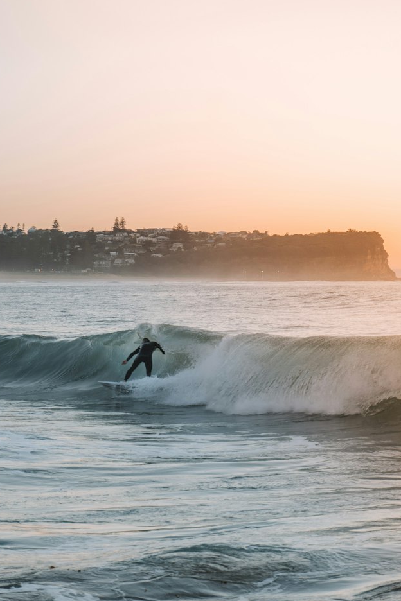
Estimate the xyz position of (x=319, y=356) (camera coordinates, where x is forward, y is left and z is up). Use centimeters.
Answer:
(2027, -296, -141)

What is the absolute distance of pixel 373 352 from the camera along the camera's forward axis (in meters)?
19.2

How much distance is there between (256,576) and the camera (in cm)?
594

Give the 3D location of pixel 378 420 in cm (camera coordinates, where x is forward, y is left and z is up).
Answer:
(1653, -363, -245)

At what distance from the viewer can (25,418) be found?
16.8 metres

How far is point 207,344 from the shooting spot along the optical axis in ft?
83.2

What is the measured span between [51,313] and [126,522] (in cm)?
4711

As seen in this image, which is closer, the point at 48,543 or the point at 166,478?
the point at 48,543

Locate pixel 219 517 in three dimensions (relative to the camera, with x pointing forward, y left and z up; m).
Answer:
(7.96, -0.19, -2.15)

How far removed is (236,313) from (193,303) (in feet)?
59.4

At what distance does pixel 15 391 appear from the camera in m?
23.1

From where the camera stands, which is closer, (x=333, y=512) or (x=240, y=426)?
(x=333, y=512)

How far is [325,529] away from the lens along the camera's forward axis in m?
7.43

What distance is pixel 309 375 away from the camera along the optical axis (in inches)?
769

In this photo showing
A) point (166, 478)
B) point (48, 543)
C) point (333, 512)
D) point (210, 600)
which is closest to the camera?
point (210, 600)

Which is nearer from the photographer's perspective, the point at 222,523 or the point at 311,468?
the point at 222,523

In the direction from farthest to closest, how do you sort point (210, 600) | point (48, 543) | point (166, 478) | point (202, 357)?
point (202, 357) > point (166, 478) > point (48, 543) > point (210, 600)

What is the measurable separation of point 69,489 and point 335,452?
5.06 meters

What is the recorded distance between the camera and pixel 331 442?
14.1 metres

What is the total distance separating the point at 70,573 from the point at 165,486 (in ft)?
12.7

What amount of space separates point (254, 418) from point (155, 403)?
3700 mm

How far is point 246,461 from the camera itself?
1196 centimetres

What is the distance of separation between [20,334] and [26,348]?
15.4ft
